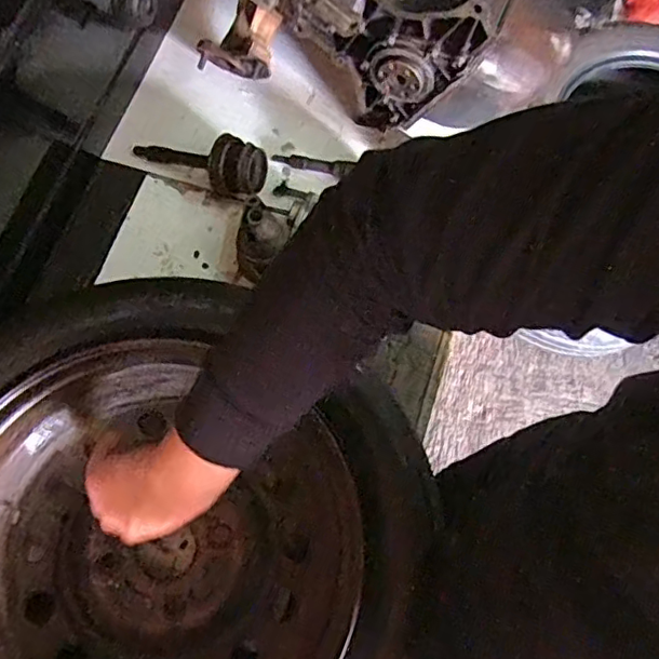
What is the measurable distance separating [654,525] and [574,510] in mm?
63

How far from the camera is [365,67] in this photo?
0.78m

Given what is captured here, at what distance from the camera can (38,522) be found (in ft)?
2.13

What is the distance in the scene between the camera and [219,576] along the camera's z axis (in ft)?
2.05

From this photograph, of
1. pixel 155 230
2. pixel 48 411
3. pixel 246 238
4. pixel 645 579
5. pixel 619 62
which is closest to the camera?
pixel 645 579

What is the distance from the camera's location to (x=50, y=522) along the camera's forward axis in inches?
25.92

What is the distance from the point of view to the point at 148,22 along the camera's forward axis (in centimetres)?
82.9

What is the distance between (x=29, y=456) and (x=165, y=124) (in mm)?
503

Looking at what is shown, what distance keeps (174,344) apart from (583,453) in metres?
0.40

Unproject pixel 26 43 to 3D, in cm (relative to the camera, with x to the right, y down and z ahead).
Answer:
(-39.9, -37.6, 80.9)

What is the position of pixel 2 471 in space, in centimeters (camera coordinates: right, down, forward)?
(-31.8, 13.8, 59.4)

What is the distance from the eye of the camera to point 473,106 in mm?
788

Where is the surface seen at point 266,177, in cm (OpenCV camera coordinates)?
(-8.8, -21.2, 85.5)

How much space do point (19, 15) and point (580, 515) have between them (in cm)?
88.6

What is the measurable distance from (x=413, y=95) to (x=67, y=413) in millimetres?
562

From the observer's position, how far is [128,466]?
1.449ft

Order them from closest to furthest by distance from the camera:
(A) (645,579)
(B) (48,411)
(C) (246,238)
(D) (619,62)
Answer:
(A) (645,579) → (B) (48,411) → (C) (246,238) → (D) (619,62)

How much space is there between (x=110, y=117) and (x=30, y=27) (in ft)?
0.47

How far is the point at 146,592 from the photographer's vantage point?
60.4cm

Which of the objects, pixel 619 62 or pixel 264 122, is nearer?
pixel 264 122

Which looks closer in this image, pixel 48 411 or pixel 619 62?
pixel 48 411

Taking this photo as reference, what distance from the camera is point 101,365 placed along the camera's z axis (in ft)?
1.95

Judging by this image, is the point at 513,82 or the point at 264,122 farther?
the point at 264,122
